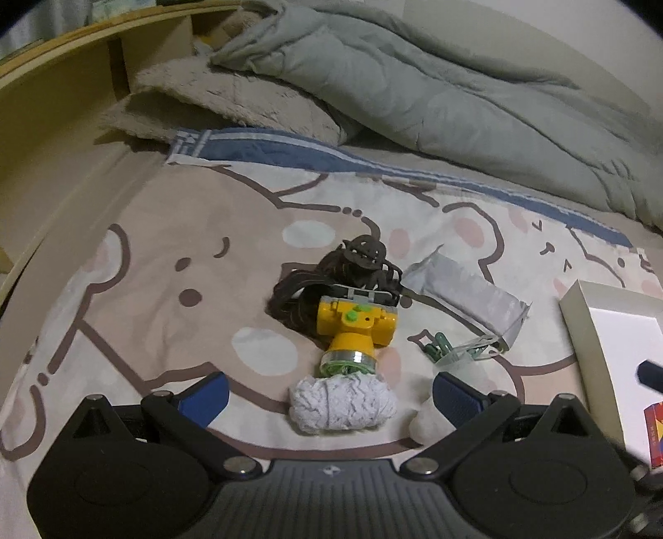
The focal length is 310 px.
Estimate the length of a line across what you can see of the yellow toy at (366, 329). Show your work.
Real size ≈ 7.2 cm
Edges: (318, 333), (395, 328)
Size in pixels = sqrt((395 - 318)^2 + (333 - 328)^2) = 77 px
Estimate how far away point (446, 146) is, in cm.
52.6
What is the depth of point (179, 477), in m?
0.05
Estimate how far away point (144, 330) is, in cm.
26.1
